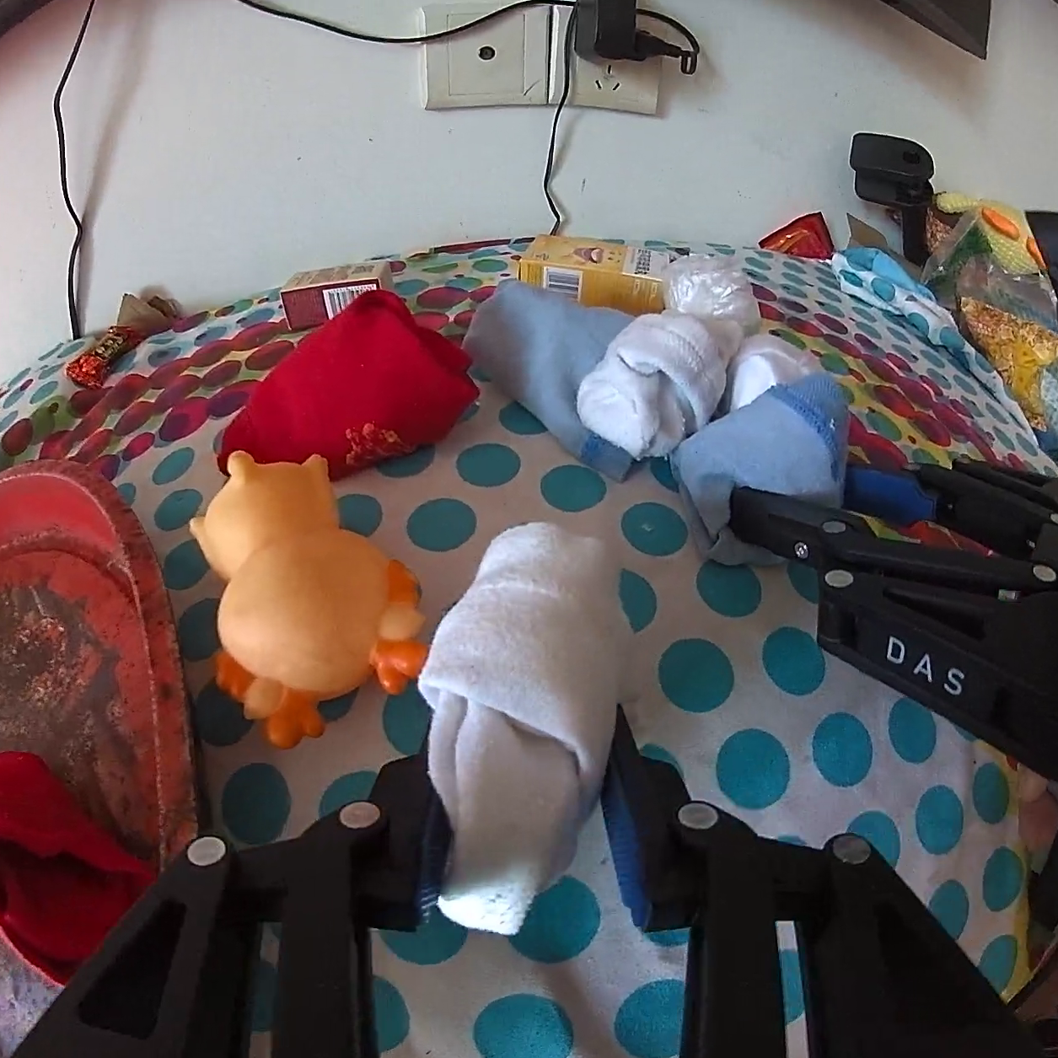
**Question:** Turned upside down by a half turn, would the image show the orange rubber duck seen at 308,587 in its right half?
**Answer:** yes

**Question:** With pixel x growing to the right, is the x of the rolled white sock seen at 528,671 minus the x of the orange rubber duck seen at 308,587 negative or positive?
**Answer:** positive

